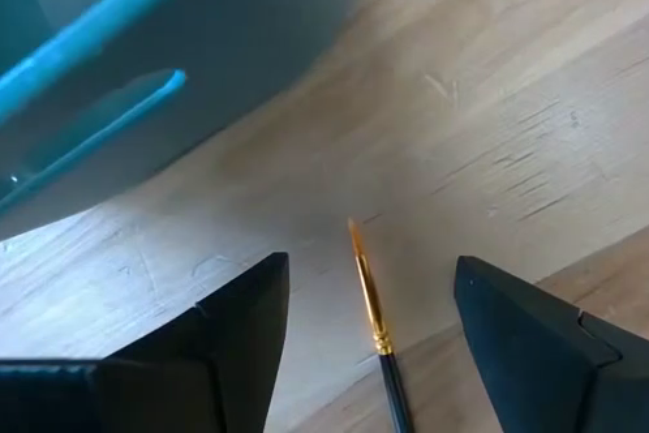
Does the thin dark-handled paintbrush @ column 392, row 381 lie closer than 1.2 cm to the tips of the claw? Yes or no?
no
